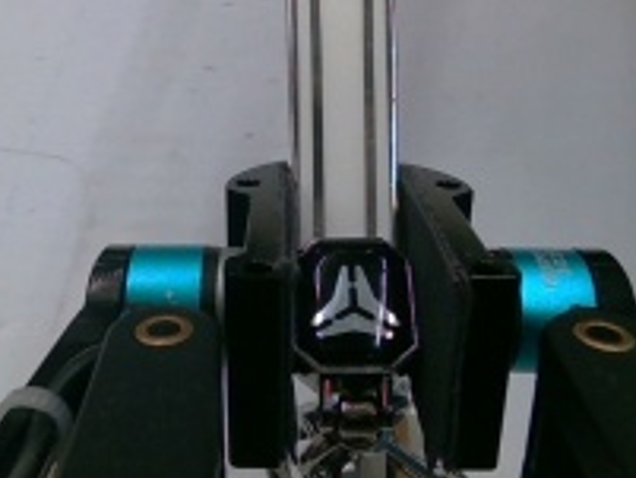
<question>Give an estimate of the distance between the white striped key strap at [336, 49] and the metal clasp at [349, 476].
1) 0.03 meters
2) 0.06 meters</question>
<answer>2</answer>
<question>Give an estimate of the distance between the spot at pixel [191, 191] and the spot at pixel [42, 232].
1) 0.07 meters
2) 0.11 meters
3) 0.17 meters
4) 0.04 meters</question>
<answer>1</answer>
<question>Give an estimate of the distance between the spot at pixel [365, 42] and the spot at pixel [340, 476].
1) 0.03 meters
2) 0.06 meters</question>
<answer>2</answer>
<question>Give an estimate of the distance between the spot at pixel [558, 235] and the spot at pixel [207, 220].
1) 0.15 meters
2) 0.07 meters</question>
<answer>1</answer>
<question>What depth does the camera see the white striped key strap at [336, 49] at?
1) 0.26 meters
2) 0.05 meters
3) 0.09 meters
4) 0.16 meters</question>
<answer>3</answer>
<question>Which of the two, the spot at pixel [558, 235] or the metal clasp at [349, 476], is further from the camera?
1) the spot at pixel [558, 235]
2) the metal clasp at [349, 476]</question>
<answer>1</answer>
